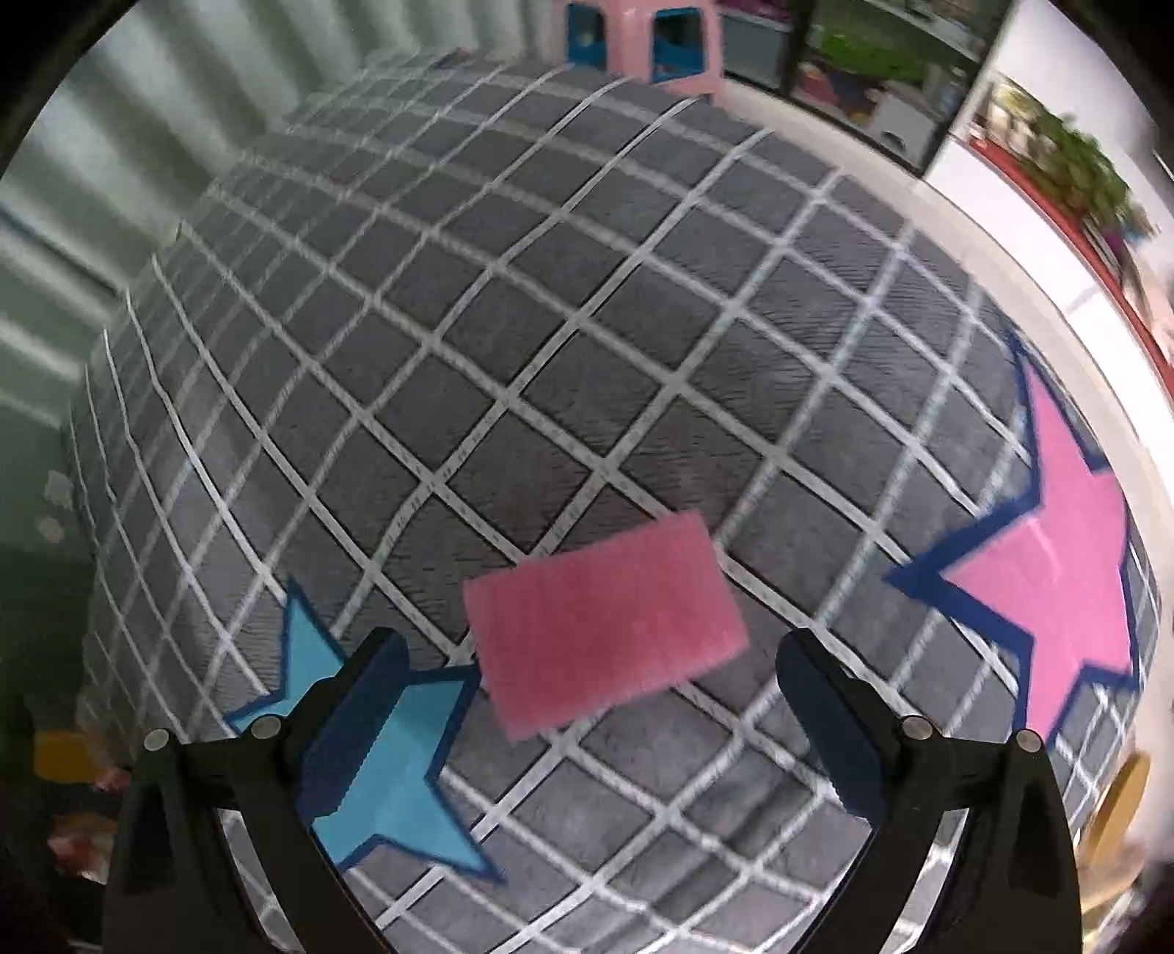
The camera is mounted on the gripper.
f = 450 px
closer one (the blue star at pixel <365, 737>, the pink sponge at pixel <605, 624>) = The blue star.
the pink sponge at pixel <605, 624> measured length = 6.9 cm.
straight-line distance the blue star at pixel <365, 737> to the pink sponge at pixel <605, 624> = 6.6 cm.
